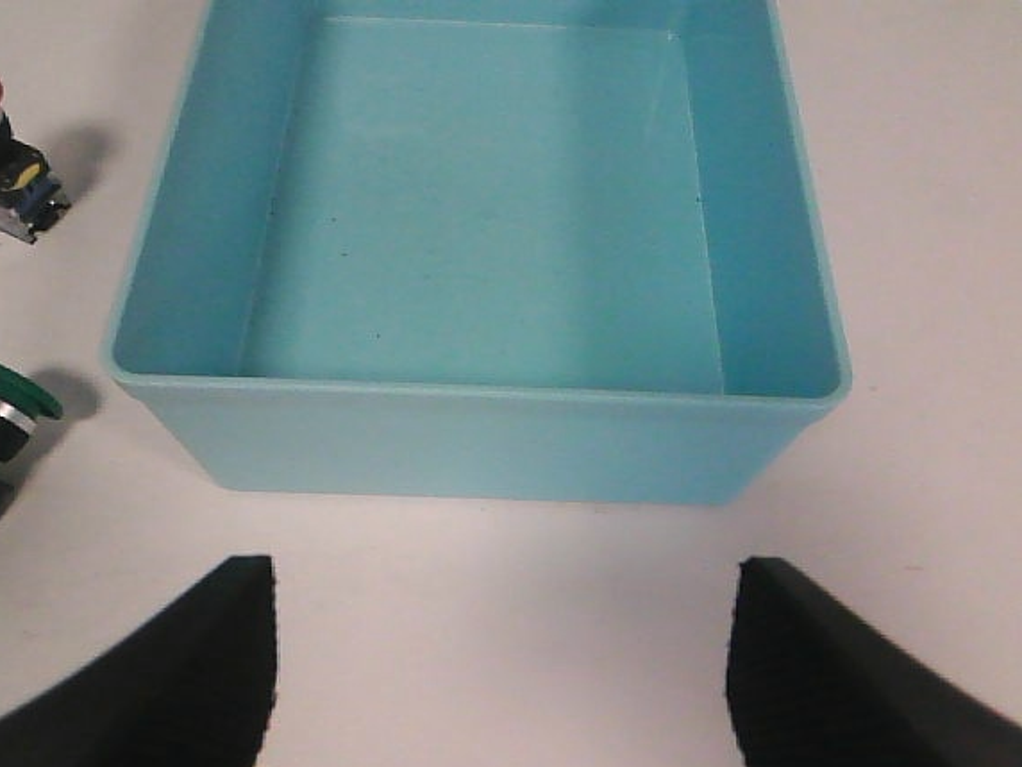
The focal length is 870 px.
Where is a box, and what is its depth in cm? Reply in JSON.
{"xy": [470, 249], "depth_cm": 41.7}
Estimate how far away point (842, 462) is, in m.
0.382
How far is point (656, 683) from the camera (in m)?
0.331
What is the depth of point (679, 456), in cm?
31.2
